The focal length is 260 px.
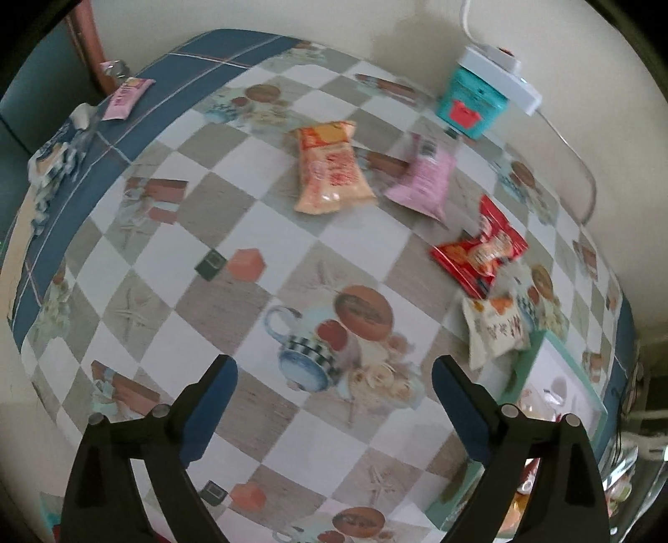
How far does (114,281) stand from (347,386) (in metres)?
0.233

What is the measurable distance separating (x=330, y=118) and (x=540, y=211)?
317 mm

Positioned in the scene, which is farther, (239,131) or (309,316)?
(239,131)

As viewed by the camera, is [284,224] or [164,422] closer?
[164,422]

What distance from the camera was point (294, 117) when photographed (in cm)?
24.4

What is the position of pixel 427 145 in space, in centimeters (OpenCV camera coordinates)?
(9.3, -13.9, 21.3)

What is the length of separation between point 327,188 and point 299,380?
15.2 centimetres

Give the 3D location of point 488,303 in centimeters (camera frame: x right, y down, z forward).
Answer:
(14.1, 1.4, 20.2)

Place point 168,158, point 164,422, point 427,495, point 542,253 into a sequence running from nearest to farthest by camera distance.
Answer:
point 164,422 < point 427,495 < point 168,158 < point 542,253

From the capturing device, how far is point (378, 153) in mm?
245

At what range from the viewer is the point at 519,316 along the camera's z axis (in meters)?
0.205

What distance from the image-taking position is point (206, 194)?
0.209 meters

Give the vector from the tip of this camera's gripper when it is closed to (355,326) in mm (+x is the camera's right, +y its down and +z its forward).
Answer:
(18, -4, 71)

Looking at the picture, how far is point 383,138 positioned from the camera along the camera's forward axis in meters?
0.252

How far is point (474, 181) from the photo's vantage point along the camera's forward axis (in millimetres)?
257

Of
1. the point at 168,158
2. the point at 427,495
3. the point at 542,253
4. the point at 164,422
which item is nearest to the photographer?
the point at 164,422

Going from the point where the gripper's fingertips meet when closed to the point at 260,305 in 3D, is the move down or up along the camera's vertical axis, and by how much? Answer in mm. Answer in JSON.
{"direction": "up", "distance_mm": 20}

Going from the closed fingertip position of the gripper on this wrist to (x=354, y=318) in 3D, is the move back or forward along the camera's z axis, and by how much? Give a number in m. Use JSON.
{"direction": "forward", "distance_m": 0.072}

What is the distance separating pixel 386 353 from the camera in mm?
199

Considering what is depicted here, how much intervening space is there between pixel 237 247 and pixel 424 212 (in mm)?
163

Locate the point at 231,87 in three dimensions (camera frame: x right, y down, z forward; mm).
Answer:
(-137, -268, 248)

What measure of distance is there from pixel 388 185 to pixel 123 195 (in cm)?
28.6

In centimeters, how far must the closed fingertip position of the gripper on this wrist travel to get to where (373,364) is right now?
7.7

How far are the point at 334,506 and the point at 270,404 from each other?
0.366ft

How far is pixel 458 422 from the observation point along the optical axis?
80 millimetres

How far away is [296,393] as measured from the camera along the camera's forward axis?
18.3cm

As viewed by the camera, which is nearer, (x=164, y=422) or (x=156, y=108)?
(x=164, y=422)
